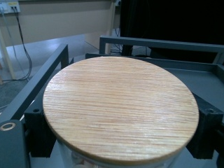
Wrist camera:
Measured in 3D, the distance from the spot at (19, 30) to the spot at (108, 9) is 0.93 m.
The 3D distance between the spot at (16, 30) and the spot at (18, 57) comes to 0.60 m.
For the spot at (223, 59) versus the spot at (19, 30), closer to the camera is the spot at (223, 59).
In camera coordinates, the spot at (108, 9) has a depth of 1.66 m.
Measured from the camera, the spot at (43, 8) is 1.29 m away.
Going straight from the spot at (223, 59) to the spot at (108, 14) covers 1.59 m.
